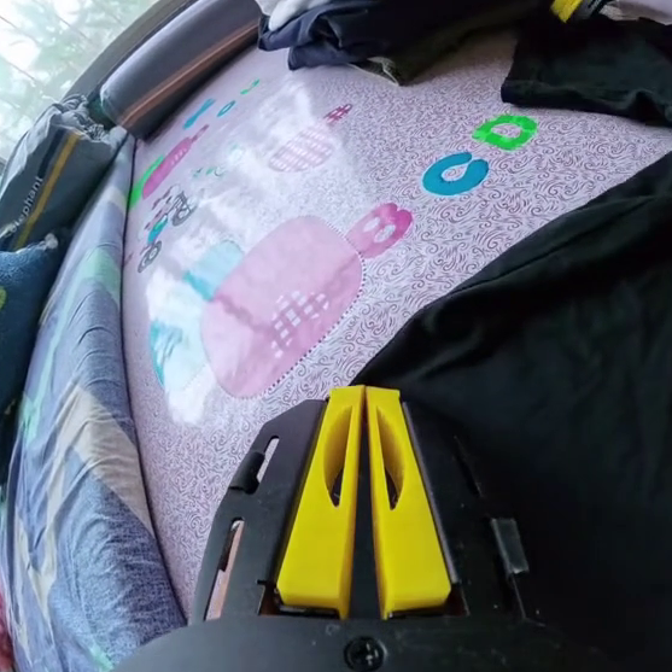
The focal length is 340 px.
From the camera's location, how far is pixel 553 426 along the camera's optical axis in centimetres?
13.5

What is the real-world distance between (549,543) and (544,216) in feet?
0.60

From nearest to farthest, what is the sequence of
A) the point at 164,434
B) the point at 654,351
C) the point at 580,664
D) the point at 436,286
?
the point at 580,664 → the point at 654,351 → the point at 436,286 → the point at 164,434

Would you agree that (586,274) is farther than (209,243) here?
No

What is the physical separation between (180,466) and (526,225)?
31.5 centimetres

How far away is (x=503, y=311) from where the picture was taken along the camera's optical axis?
16.5cm

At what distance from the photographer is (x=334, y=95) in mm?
371

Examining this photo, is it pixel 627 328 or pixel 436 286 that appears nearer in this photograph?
pixel 627 328

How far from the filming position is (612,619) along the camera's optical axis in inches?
3.06

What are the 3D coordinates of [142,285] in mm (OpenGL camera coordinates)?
(-265, 77, -431)

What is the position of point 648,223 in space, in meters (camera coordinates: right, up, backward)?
(0.158, 0.068, -0.125)

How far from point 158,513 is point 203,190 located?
40.4 cm

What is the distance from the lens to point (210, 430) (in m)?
0.25

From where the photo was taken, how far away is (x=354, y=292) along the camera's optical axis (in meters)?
0.23

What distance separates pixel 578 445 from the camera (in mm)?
125

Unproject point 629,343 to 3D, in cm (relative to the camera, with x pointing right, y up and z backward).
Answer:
(13.9, 0.3, -12.3)

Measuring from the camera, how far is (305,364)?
0.739 ft

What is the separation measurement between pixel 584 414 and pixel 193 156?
663 mm

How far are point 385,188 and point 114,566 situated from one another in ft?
1.21

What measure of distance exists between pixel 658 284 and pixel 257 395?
259mm

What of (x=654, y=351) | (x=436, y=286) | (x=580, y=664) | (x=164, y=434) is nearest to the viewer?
(x=580, y=664)

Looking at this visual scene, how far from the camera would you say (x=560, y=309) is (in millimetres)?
154

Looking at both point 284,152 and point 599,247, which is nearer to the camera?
point 599,247
